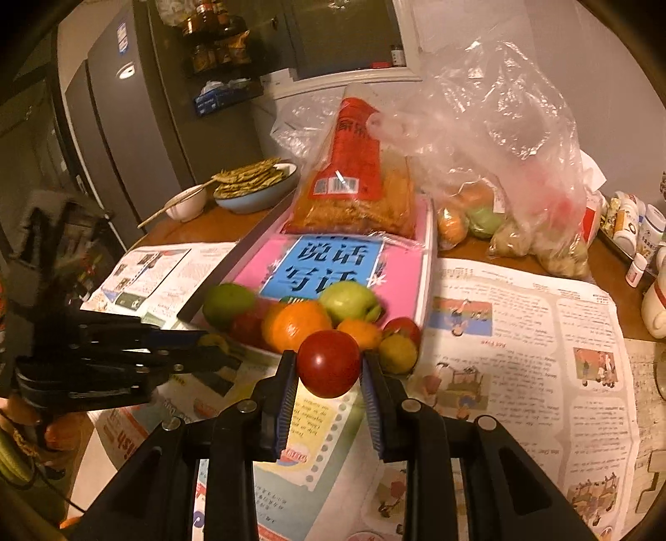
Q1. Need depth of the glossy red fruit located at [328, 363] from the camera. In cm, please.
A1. 10.4 cm

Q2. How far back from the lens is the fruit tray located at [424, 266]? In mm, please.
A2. 255 mm

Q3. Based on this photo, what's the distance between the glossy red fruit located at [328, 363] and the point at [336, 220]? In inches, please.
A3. 9.1 in

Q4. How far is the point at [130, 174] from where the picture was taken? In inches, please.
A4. 32.4 in

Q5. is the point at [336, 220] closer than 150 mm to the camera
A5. No

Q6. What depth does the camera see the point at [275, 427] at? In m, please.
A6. 0.069 m

